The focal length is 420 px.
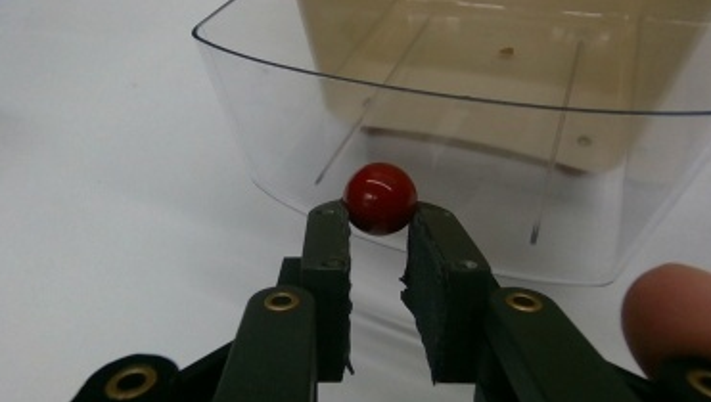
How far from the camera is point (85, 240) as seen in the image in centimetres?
20.4

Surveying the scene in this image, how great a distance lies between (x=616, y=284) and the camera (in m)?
0.152

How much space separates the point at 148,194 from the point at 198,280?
6.4cm

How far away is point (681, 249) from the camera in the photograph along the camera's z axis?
15.6 cm

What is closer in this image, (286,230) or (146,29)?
(286,230)

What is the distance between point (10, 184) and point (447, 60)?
0.261m

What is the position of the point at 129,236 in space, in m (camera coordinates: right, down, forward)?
(-0.112, 0.018, 0.201)

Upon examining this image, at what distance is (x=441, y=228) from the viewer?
0.311 feet

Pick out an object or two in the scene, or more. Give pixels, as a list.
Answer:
- small red ball (380,198)

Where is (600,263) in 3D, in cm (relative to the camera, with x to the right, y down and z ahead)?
(9.0, 2.3, 15.5)

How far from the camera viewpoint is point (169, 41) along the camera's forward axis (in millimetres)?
291

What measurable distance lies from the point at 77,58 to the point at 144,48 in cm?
5.5

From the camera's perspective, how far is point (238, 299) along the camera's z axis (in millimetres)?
173

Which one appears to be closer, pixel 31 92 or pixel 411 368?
pixel 411 368

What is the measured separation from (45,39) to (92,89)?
10.0 centimetres

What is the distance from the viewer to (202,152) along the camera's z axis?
0.225 metres

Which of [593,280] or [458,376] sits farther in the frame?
[593,280]

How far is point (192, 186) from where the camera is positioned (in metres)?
0.212
